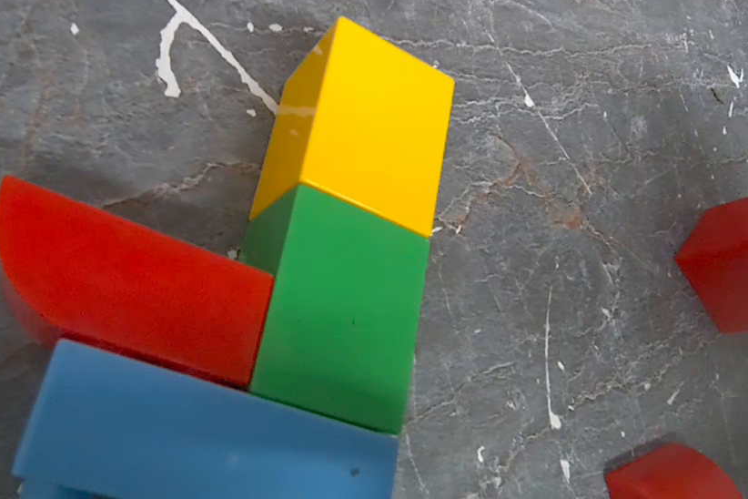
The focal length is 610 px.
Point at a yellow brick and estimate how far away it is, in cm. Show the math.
Position in the image: (359, 131)
Edge pixels: (344, 199), (370, 32)
Span in pixels = sqrt((370 - 344)^2 + (199 - 32)^2) = 169 px
Physical span: about 3.7 cm
Depth = focal length * physical span / span in pixels = 610 * 3.7 / 169 = 13.4 cm
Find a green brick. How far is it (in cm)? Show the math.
Position in the image: (348, 264)
Edge pixels: (313, 411), (343, 202)
Span in pixels = sqrt((343 - 313)^2 + (411 - 202)^2) = 211 px
Physical span: about 3.8 cm
Depth = focal length * physical span / span in pixels = 610 * 3.8 / 211 = 11.0 cm
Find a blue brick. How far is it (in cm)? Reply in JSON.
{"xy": [154, 439], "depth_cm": 9.7}
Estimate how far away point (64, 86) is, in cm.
13.5
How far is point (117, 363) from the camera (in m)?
0.097
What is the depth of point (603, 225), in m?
0.203
